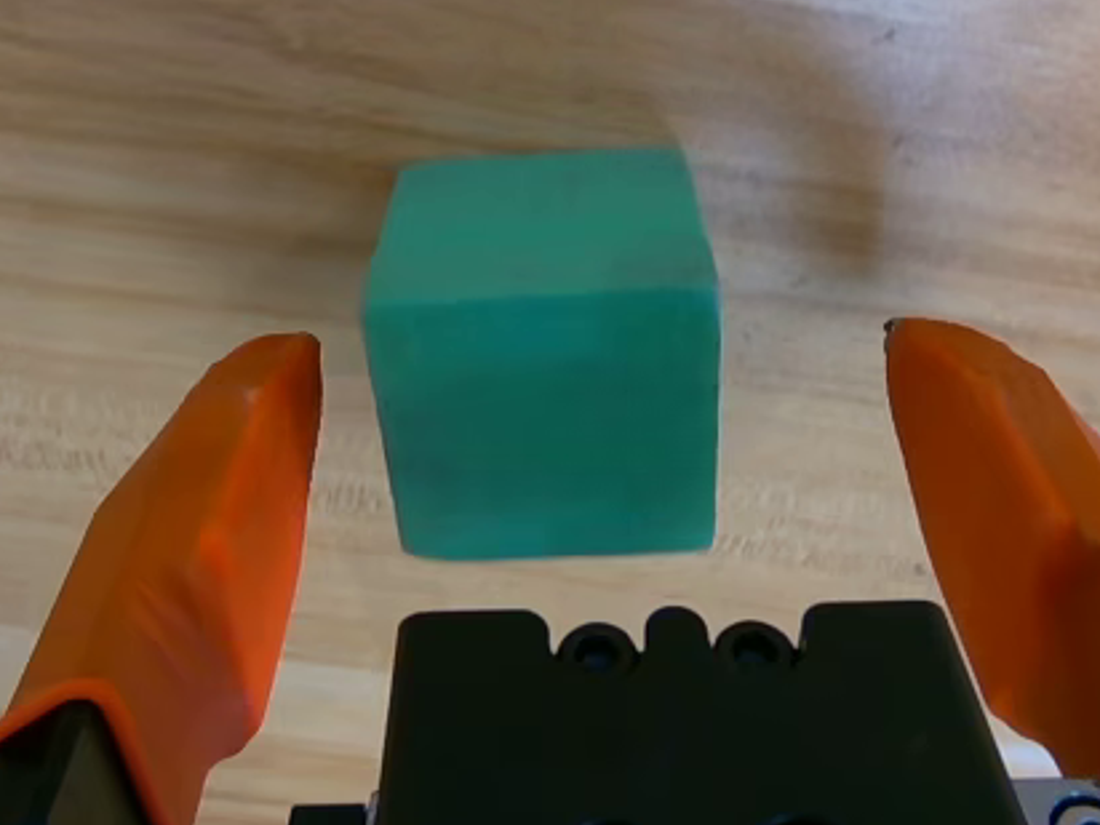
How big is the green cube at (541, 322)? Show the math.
Physical size: about 5.4 cm
Edge pixels: (533, 154), (552, 554)
Size in the image = sqrt((552 - 533)^2 + (554 - 154)^2) = 400 px
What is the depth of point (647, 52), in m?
0.143
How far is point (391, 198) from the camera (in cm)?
14.2
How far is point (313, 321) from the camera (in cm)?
16.6
